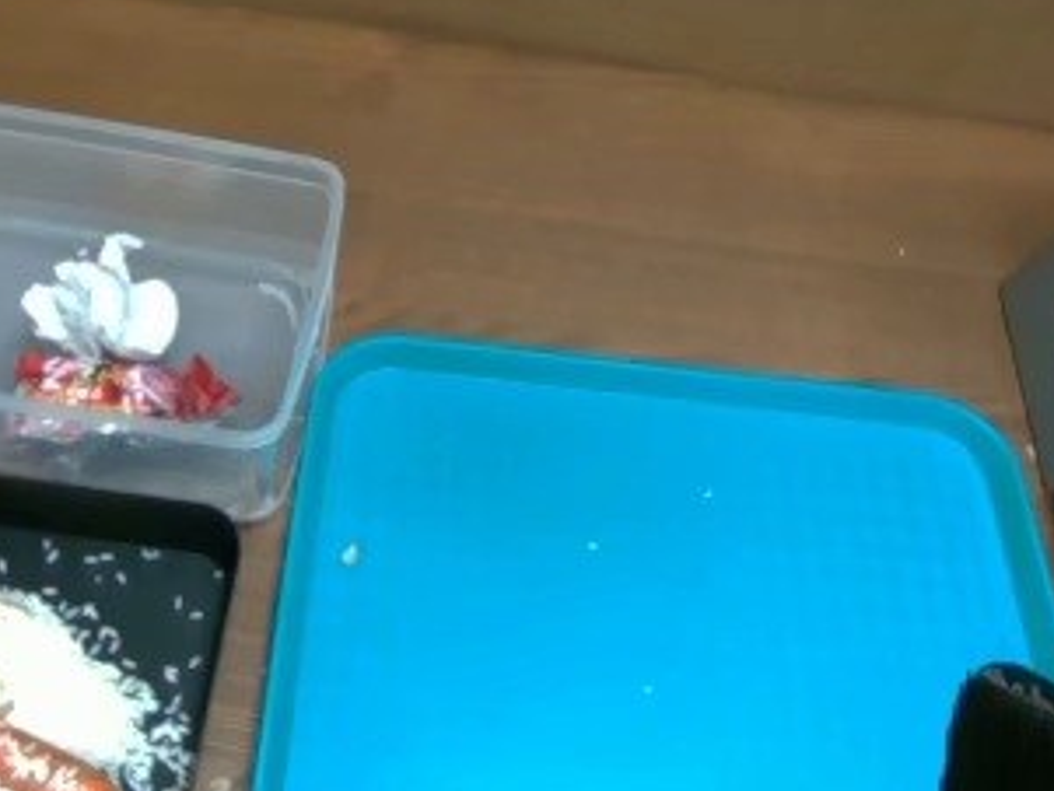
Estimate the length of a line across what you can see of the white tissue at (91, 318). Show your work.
Real size ≈ 6.9 cm
Edges: (51, 340), (162, 280)
Apparent size = √((162 - 51)² + (340 - 280)²) = 126 px
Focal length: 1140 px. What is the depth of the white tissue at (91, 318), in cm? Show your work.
Distance = focal length · real size / apparent size = 1140 · 6.9 / 126 = 62.4 cm
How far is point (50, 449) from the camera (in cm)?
55.0
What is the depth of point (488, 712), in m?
0.559
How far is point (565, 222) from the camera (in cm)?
75.7
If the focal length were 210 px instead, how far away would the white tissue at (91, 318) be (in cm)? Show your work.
Distance = focal length · real size / apparent size = 210 · 6.9 / 126 = 11.5 cm
